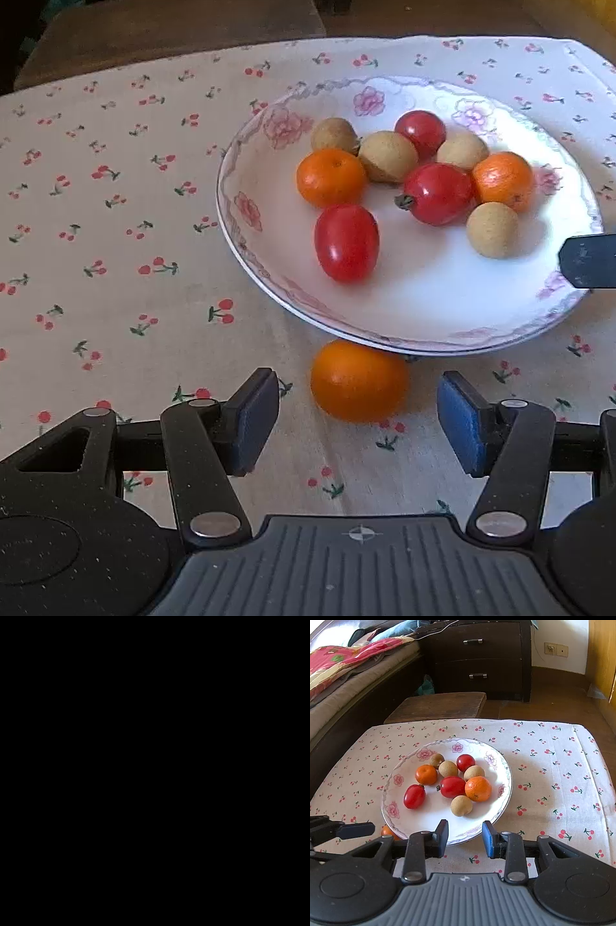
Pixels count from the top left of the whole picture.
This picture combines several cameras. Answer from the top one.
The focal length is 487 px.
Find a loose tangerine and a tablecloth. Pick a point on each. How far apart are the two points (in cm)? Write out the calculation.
Loose tangerine: at (360, 379), depth ≈ 15.2 cm
Tablecloth: at (57, 233), depth ≈ 22.0 cm
Offset in the image plane ≈ 16.8 cm
Depth offset = 22.0 − 15.2 = 6.8 cm
Total distance = √(offset in the image plane² + depth offset²) = √(16.8² + 6.8²) = 18.1 cm
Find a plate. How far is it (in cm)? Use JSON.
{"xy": [428, 311], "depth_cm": 20.8}
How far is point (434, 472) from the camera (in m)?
0.172
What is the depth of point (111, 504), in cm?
5.8
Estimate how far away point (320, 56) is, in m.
0.336
